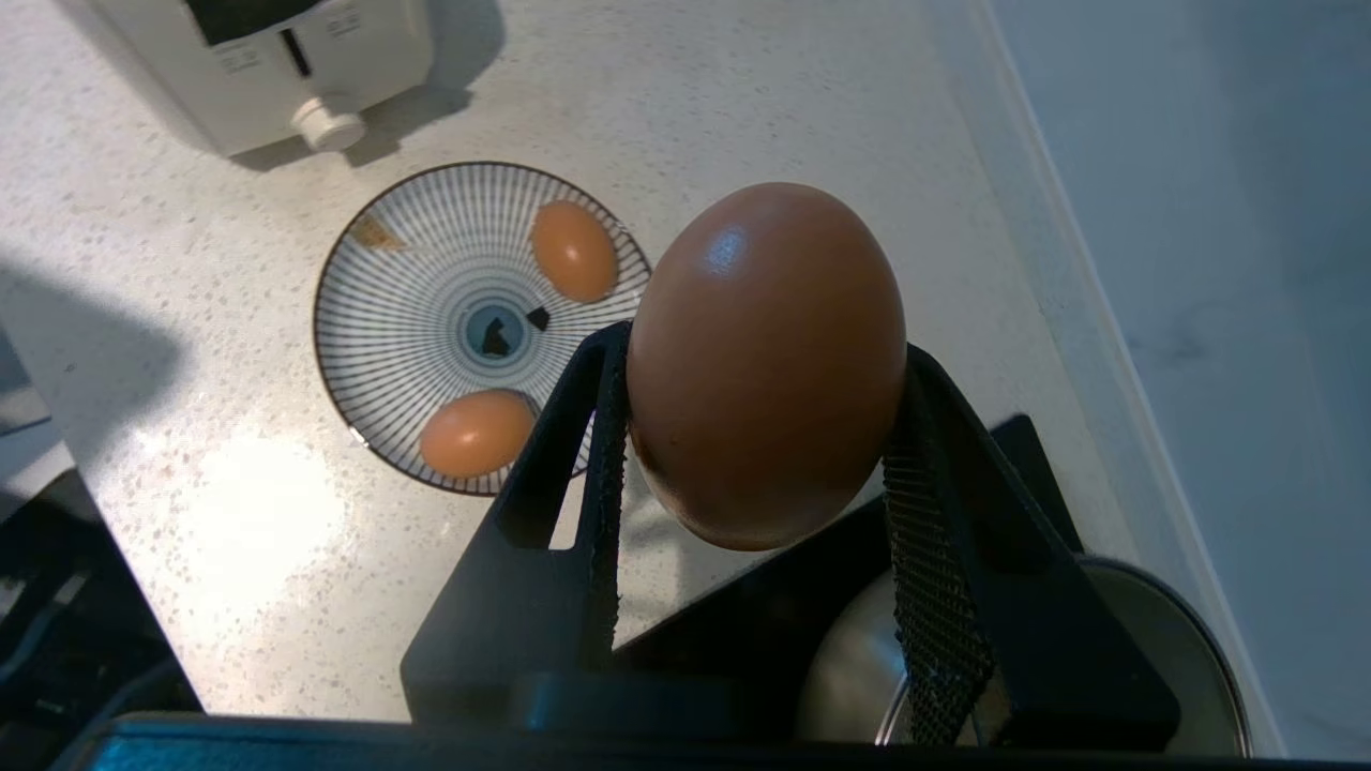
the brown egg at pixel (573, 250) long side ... 56 millimeters.
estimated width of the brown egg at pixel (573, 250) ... 39 millimeters.
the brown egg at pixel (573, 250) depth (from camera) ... 358 millimeters.
